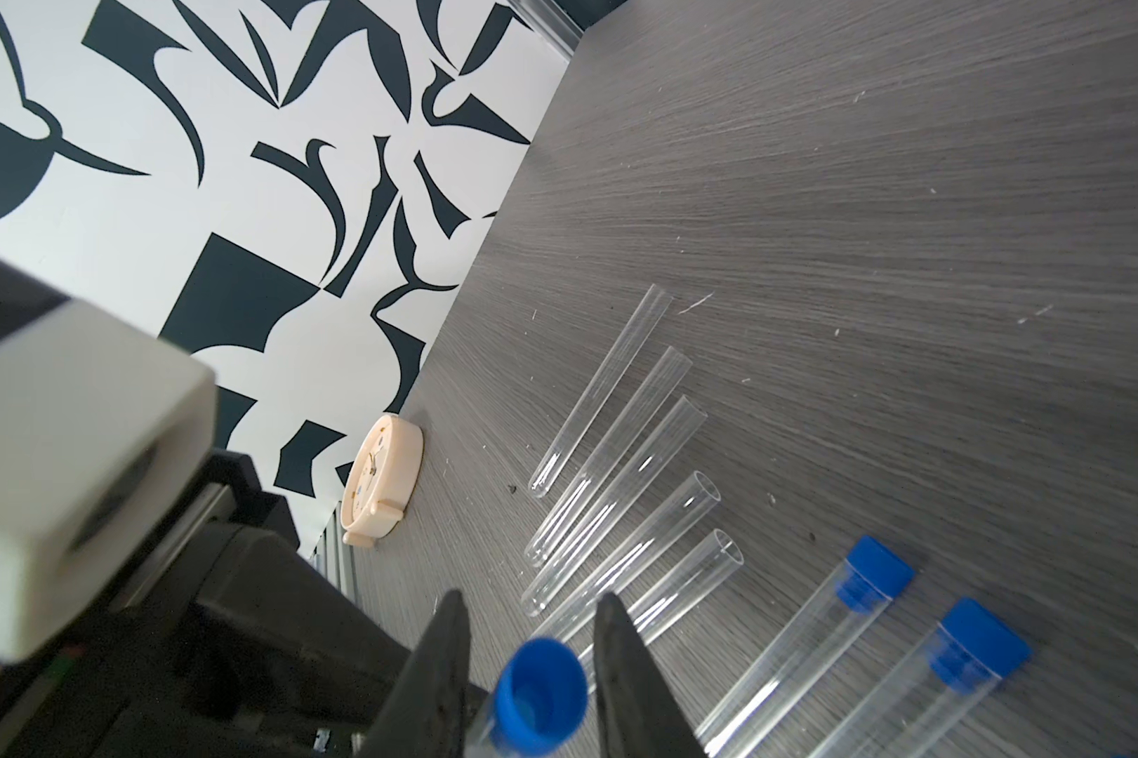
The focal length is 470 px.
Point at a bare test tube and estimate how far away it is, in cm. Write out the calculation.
Position in the image: (656, 300)
Opposite edges: (530, 493), (663, 289)
Size in pixels = √((663 − 530)² + (493 − 289)²) = 244 px
True size ≈ 16.0 cm
Depth = focal length × true size / size in pixels = 470 × 16.0 / 244 = 30.8 cm
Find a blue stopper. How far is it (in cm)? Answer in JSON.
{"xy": [880, 575], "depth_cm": 14.7}
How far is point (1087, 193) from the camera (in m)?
0.150
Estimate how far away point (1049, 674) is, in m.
0.119
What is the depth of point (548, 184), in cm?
55.4
